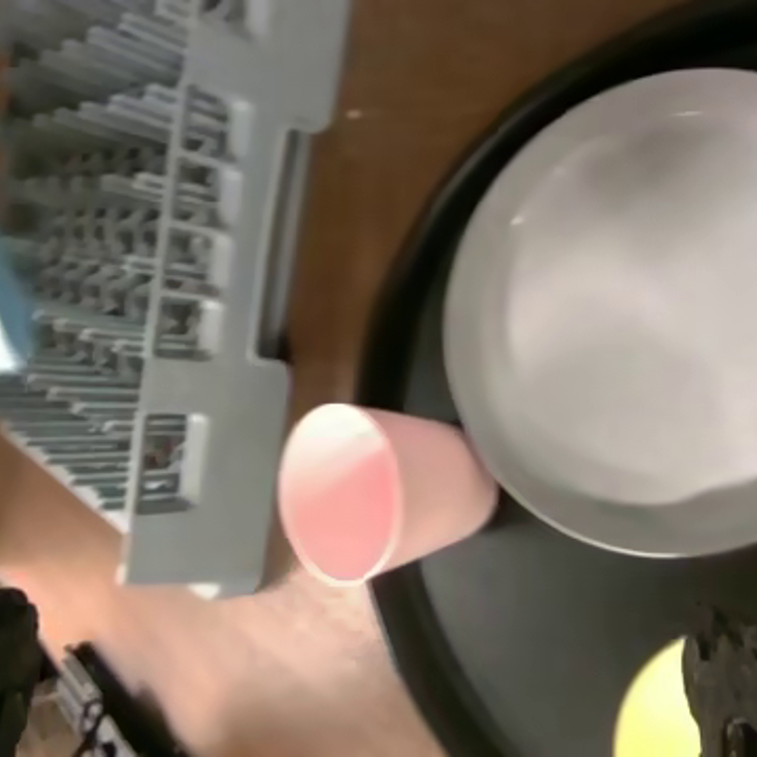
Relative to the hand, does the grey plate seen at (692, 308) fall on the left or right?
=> right
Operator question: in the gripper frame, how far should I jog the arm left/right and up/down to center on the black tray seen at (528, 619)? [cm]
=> right: 7.9 centimeters, down: 16.6 centimeters
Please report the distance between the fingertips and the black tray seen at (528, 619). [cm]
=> 25.3 centimeters
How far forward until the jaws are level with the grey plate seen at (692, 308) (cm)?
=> 18.7 centimeters
